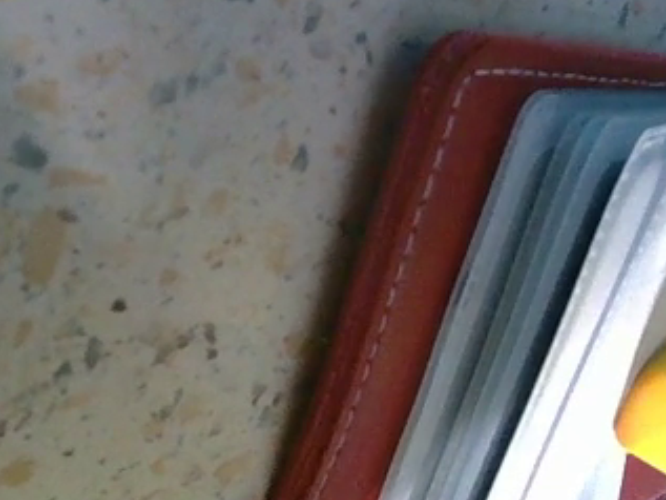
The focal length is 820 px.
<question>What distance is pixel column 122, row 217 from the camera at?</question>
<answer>6.0 cm</answer>
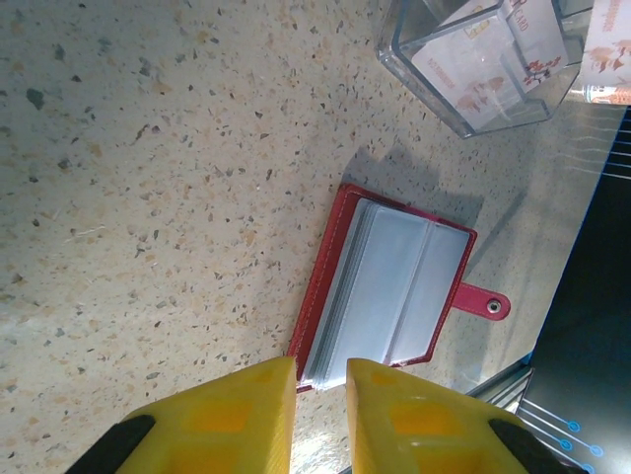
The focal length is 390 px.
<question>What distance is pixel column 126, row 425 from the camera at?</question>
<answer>6.0 cm</answer>
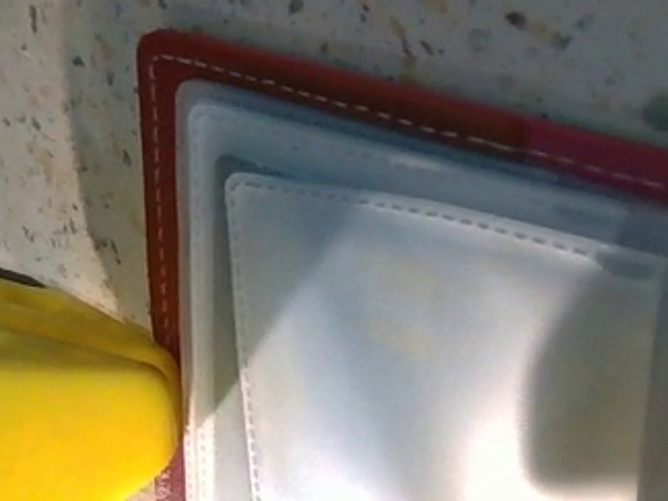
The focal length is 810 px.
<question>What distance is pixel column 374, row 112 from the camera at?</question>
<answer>9.3 cm</answer>
